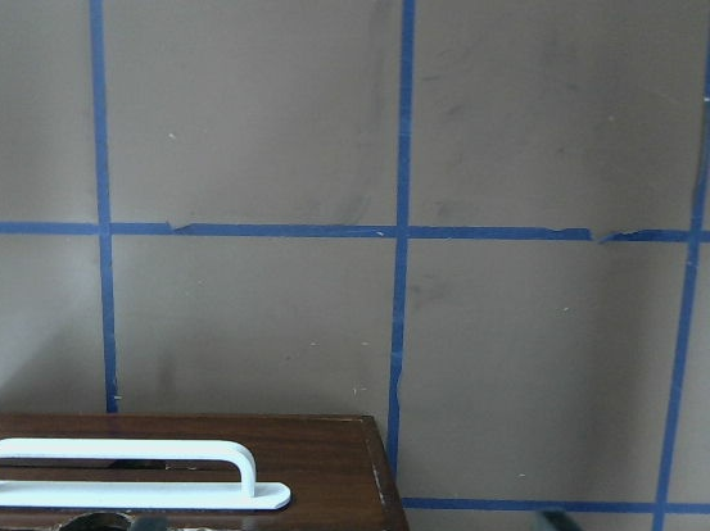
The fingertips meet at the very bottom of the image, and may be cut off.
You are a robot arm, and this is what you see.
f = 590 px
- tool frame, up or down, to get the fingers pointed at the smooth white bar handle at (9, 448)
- down
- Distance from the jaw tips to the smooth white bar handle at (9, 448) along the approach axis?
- 18.8 cm
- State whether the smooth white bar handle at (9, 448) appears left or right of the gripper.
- left
